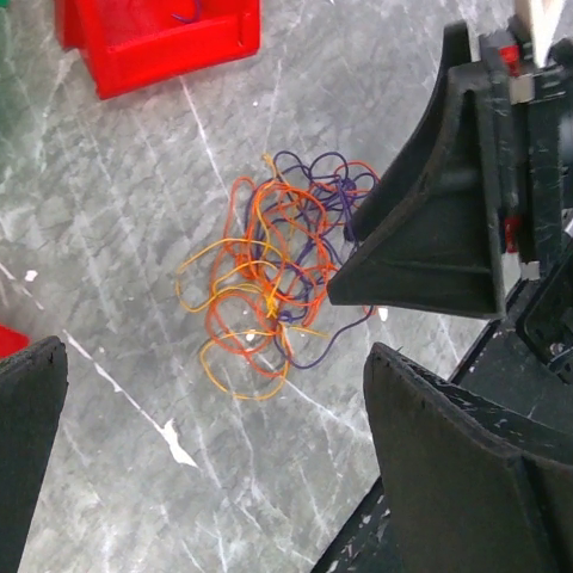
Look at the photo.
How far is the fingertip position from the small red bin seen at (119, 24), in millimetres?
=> 297
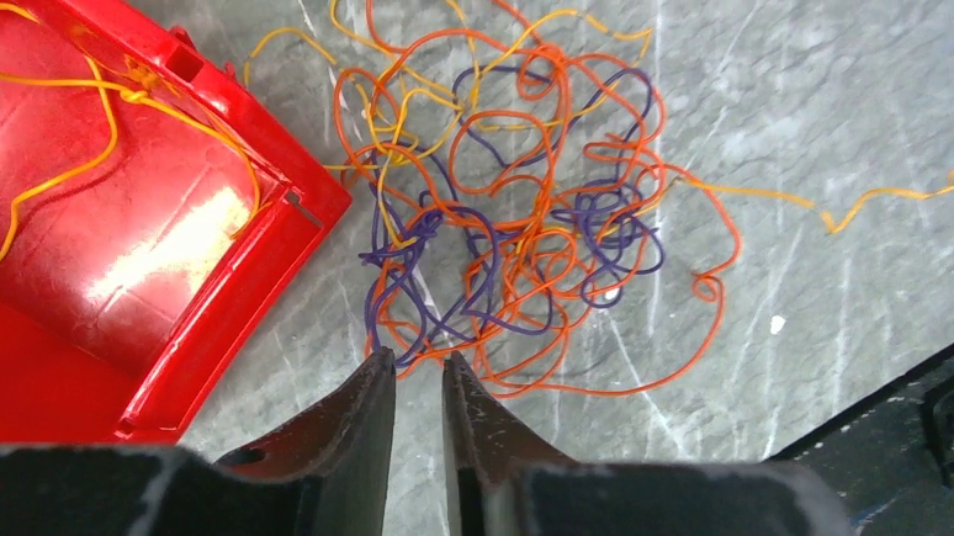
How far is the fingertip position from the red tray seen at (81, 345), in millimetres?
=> 144
